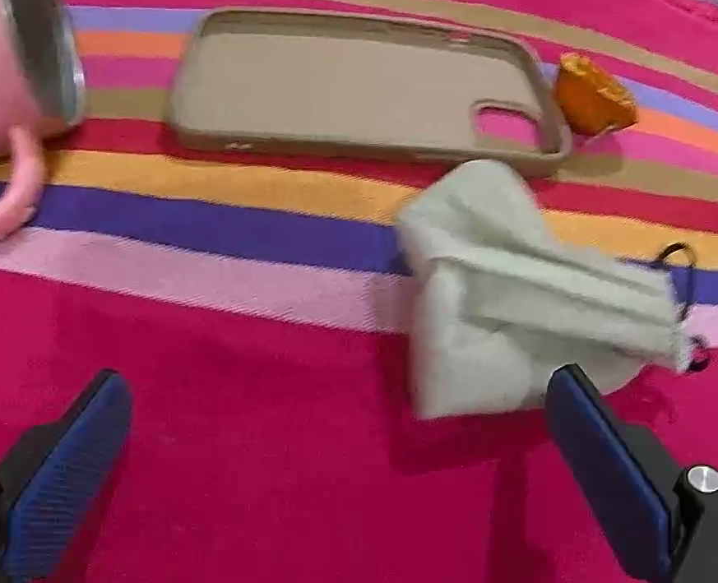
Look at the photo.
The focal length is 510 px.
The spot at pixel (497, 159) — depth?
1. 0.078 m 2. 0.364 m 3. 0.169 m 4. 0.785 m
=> 3.
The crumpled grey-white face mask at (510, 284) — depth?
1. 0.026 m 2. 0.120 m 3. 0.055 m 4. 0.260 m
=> 2.
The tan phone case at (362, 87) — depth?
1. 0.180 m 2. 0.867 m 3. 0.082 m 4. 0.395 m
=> 1.
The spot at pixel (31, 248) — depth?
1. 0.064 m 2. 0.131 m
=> 2.
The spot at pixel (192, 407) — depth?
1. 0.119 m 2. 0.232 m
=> 1.
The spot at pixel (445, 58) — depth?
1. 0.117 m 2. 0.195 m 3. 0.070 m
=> 2.
